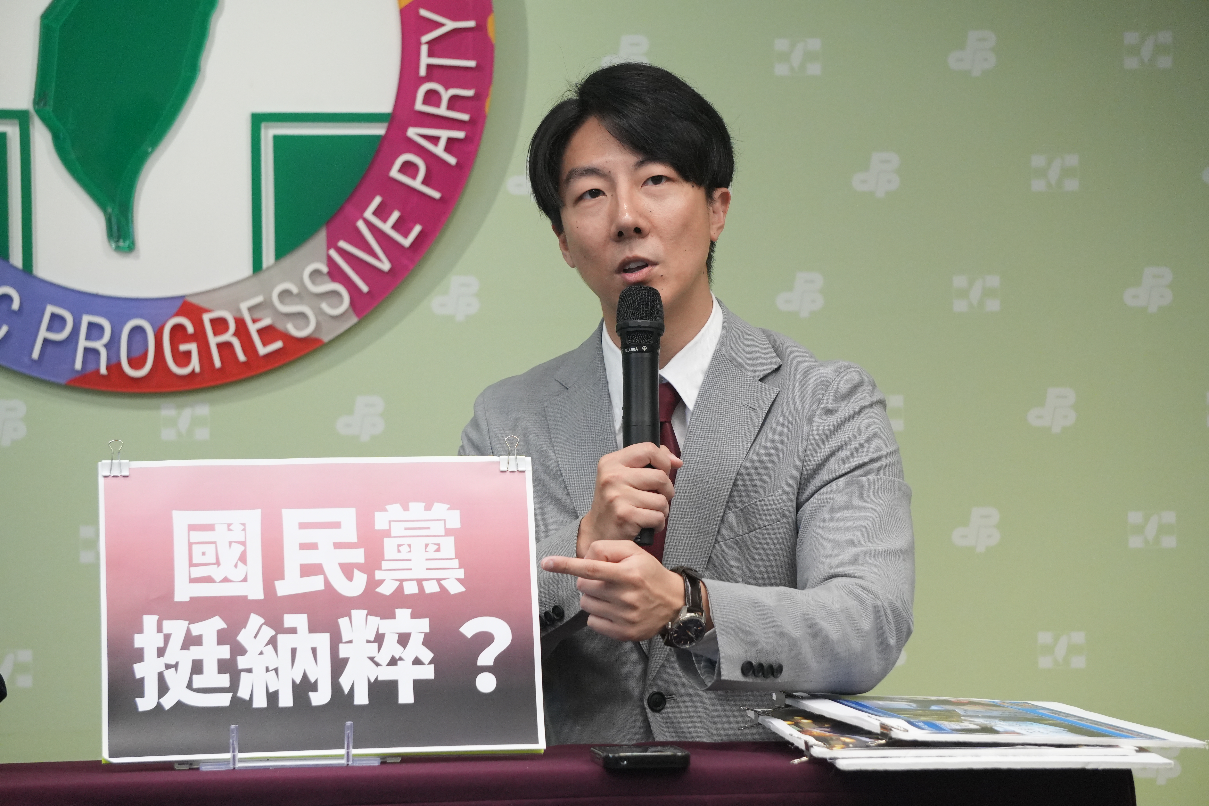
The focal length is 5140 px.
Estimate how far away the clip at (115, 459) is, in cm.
494.5
